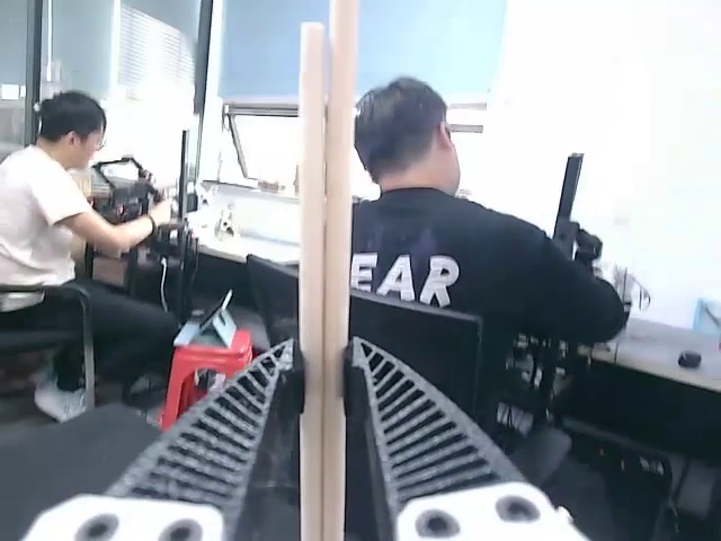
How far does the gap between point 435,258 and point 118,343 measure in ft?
4.360

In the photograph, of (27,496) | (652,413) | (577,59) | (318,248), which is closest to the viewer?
(318,248)

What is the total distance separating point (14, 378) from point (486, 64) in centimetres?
206.4

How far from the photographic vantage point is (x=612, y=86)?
1774mm

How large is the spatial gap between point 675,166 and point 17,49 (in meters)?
2.670

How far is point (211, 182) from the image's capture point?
276.1 cm

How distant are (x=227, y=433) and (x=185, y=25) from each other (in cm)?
307.8

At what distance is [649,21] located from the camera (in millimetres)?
1704

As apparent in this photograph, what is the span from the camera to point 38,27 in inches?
86.34

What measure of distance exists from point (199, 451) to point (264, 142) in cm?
272.3

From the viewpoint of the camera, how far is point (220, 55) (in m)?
2.810

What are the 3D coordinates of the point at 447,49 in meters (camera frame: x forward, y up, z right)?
(2.105, 0.916, 0.309)

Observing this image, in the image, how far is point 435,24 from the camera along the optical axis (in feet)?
6.978

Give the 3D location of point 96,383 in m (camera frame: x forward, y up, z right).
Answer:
(1.680, -0.371, -0.910)

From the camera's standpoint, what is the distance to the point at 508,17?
6.354ft

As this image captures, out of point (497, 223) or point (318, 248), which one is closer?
point (318, 248)

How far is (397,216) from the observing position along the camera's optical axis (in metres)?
0.861

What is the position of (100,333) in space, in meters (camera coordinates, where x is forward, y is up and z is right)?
(1.670, -0.203, -0.890)

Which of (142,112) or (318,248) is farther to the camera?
(142,112)

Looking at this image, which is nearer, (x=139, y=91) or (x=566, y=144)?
(x=566, y=144)

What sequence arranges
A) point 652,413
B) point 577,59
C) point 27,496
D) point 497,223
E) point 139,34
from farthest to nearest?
point 139,34
point 577,59
point 652,413
point 497,223
point 27,496

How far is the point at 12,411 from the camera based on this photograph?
5.252 feet

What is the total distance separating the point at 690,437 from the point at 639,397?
0.505 feet
